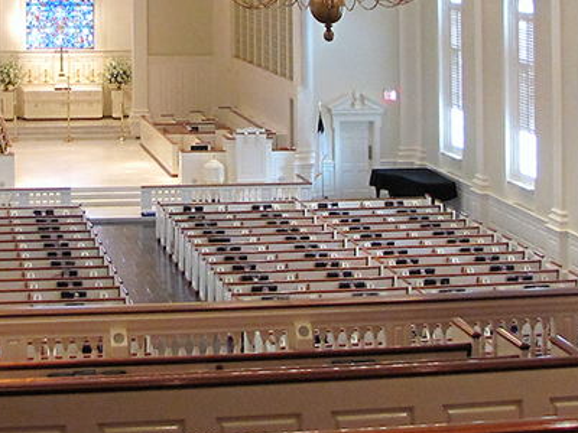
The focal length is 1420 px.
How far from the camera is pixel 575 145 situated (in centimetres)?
1907

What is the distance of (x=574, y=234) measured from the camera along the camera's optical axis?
19183mm

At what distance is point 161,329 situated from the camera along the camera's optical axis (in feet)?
28.7

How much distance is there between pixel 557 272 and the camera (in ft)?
48.1

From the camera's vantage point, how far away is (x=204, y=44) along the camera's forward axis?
31142mm

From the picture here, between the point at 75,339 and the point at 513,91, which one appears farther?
the point at 513,91

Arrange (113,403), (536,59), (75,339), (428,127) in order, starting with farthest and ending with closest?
1. (428,127)
2. (536,59)
3. (75,339)
4. (113,403)

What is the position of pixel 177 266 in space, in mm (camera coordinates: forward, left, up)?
(19361, 1529, -682)

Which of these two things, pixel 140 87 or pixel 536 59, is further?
pixel 140 87

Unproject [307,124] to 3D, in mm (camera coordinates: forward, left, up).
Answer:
(24851, -314, 1604)

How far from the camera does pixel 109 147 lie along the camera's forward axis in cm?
2898

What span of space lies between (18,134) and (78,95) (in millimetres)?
1686

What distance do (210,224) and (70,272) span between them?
400 cm

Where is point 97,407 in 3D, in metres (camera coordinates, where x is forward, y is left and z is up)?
(5.92, 0.80, -0.80)

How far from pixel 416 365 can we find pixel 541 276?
28.3 ft

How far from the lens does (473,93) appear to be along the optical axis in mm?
22489

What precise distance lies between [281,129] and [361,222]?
8425 millimetres

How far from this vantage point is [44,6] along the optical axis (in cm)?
3130

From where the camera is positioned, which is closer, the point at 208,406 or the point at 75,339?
the point at 208,406

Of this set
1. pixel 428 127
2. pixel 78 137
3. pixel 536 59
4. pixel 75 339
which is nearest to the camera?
pixel 75 339

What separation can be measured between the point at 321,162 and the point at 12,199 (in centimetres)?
574

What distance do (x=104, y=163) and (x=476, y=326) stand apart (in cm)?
1841

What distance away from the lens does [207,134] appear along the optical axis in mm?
27000
